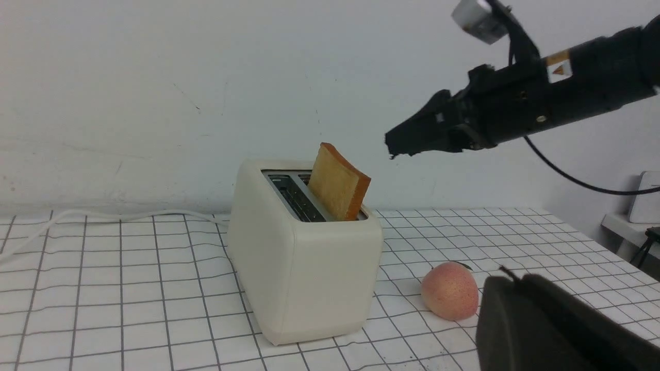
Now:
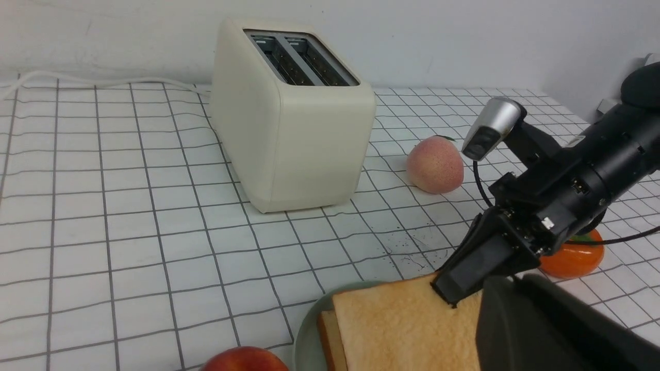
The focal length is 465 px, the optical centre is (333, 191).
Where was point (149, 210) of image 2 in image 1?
[165, 345]
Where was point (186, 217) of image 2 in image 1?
[200, 351]
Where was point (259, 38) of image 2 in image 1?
[275, 177]
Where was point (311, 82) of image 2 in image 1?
[322, 217]
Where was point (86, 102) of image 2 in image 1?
[111, 236]
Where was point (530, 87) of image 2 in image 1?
[532, 205]
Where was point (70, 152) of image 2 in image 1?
[93, 286]
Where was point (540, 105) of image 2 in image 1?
[544, 223]
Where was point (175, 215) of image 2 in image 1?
[189, 350]
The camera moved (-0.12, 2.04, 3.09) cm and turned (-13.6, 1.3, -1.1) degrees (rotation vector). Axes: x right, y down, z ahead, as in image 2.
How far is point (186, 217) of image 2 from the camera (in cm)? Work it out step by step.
In image 1: (200, 351)
Lens distortion: small
Without the rotation = (200, 351) rotated by (13.6, -1.3, 1.1) degrees = (194, 233)
Parallax in y = 233 − 217 = 16 px
Pixels from centre = 233 − 191 = 42 px
Depth = (focal length × move down − pixels from centre × move ahead) / parallax = (465 × 2.04 − 42 × 3.09) / 16 = (948.6 − 129.78) / 16 = 818.82 / 16 = 51.2 cm
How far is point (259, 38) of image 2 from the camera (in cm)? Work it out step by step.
In image 1: (275, 177)
Lens distortion: small
Without the rotation = (275, 177) rotated by (13.6, -1.3, 1.1) degrees = (263, 62)
Parallax in y = 62 − 38 = 24 px
Pixels from centre = 62 − 191 = -129 px
Depth = (focal length × move down − pixels from centre × move ahead) / parallax = (465 × 2.04 − (-129) × 3.09) / 24 = (948.6 − (-398.61)) / 24 = 1347.21 / 24 = 56.1 cm
